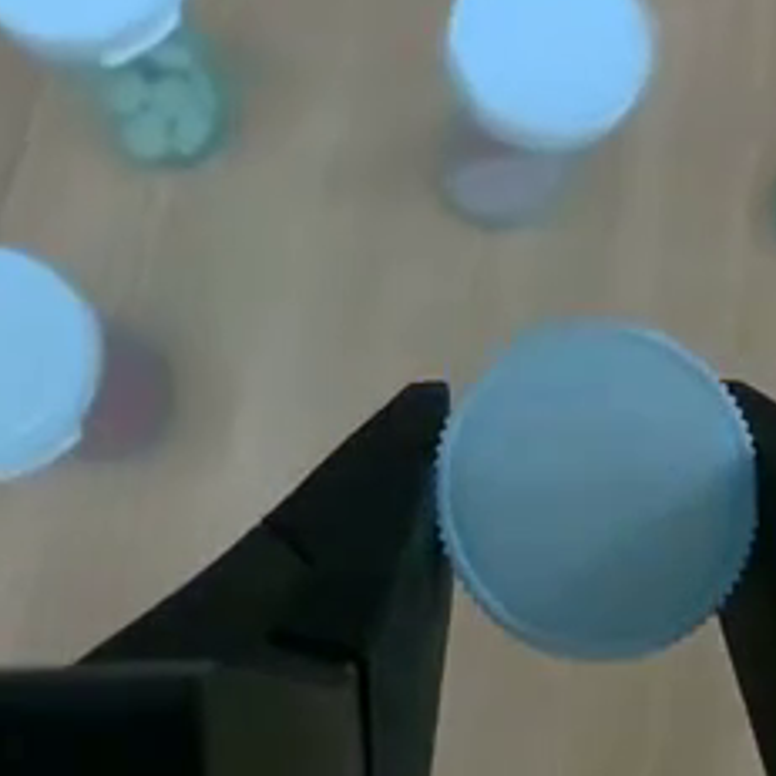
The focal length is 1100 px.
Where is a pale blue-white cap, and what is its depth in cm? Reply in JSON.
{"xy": [596, 465], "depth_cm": 8.8}
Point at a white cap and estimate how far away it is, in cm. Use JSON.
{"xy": [552, 25], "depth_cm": 13.9}
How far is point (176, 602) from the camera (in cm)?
6.4
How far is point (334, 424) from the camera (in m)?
0.186
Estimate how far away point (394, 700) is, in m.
0.070
